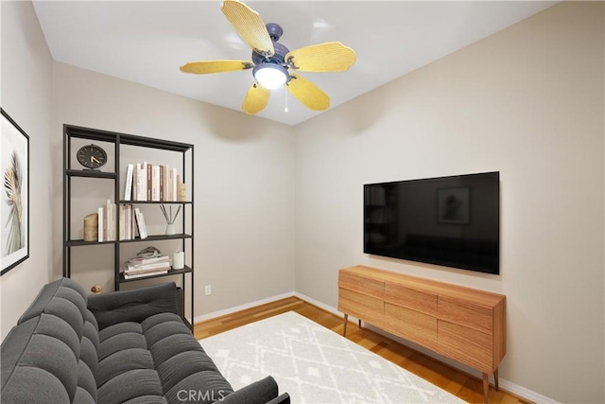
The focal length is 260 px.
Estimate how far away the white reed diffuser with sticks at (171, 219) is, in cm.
292.6
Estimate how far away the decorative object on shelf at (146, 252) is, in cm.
271.1
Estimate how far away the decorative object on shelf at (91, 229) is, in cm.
232.2
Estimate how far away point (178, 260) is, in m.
2.73
